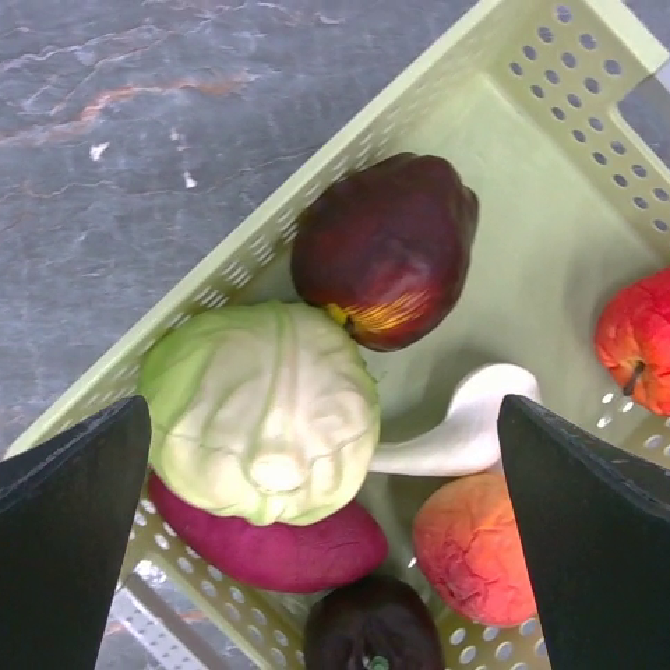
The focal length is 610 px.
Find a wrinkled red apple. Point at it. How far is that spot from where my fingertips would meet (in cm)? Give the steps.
Where the fingertips would meet: at (324, 412), depth ≈ 14.9 cm
Wrinkled red apple: at (390, 224), depth ≈ 23.6 cm
Forward = object depth - fingertip depth = 23.6 - 14.9 = 8.7 cm
Right of the fingertips ≈ 2.5 cm
Down from the fingertips ≈ -6.3 cm
Straight-line distance = √(forward² + right² + down²) = √(8.7² + 2.5² + (-6.3)²) = 11.0 cm
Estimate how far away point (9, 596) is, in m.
0.084
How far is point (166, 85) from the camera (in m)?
0.301
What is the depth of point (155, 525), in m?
0.268
